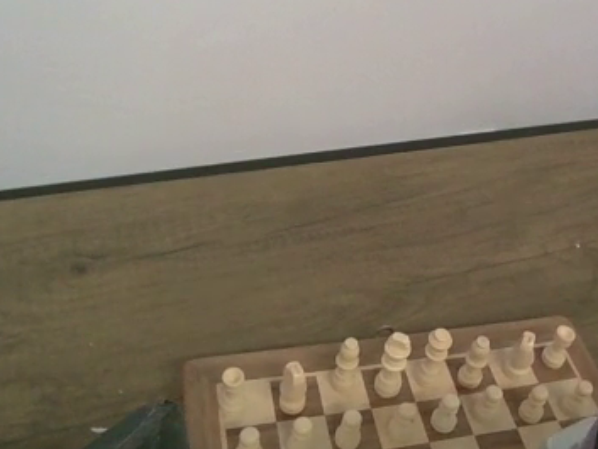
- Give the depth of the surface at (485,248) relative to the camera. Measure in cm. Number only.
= 58.7
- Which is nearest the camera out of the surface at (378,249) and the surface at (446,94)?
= surface at (378,249)
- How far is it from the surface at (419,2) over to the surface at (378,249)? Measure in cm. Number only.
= 23.9
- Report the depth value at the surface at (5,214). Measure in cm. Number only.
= 57.8
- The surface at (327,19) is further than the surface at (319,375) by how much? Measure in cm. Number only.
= 14.9
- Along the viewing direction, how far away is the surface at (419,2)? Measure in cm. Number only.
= 61.3
